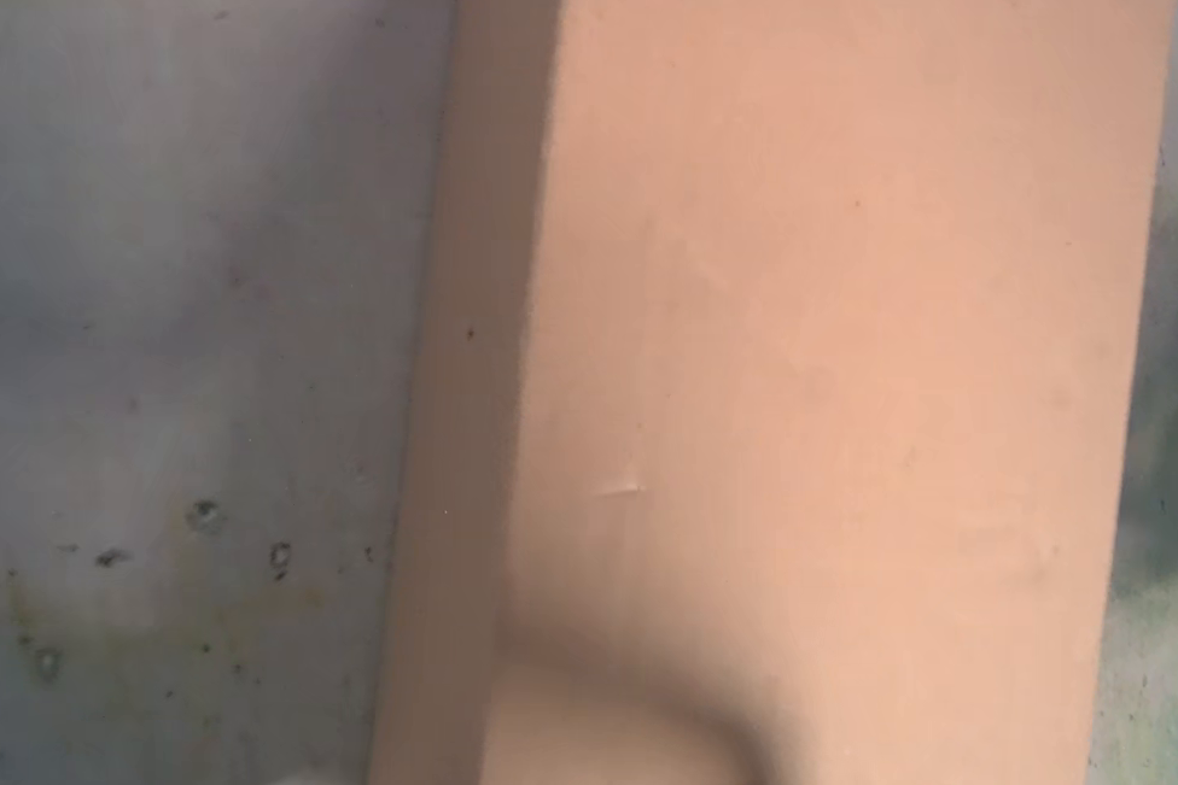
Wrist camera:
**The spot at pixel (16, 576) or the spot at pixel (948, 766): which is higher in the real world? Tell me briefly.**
The spot at pixel (948, 766) is higher.

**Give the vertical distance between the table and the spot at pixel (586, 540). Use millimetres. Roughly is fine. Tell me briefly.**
Its height is 42 millimetres.

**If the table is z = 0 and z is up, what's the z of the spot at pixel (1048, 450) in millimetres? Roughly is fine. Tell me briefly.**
It's 46 millimetres up.

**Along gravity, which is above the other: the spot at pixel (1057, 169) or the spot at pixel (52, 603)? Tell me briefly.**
The spot at pixel (1057, 169) is higher.

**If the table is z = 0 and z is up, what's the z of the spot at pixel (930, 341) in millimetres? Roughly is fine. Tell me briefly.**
It's 44 millimetres up.

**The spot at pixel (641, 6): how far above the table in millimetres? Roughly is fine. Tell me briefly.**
Its height is 41 millimetres.

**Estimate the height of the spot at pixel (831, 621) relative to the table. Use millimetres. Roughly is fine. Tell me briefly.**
It's 44 millimetres up.

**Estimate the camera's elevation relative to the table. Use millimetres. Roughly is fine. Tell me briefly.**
The camera is at 117 millimetres.

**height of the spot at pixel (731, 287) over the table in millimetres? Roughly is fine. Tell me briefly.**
Its height is 42 millimetres.

